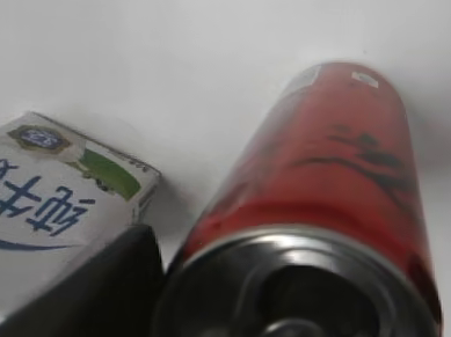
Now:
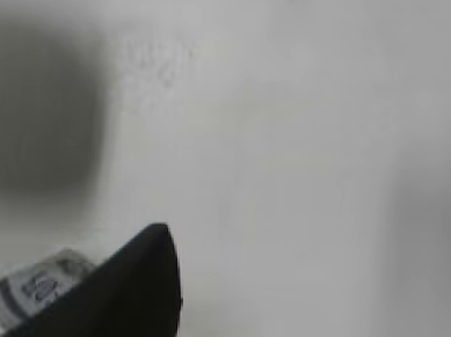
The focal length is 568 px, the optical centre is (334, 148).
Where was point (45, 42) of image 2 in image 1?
out of view
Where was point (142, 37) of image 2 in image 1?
out of view
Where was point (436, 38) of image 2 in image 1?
out of view
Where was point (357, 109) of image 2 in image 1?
out of view
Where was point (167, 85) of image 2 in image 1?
out of view
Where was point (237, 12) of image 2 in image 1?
out of view
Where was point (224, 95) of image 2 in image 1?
out of view
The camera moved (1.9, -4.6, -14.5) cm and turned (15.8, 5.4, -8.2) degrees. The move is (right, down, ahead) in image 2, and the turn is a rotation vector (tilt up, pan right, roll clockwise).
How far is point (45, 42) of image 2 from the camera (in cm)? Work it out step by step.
In image 1: out of view, so can't triangulate
Estimated depth ≈ 37.3 cm
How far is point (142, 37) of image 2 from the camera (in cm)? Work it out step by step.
In image 1: out of view, so can't triangulate
Estimated depth ≈ 37.2 cm
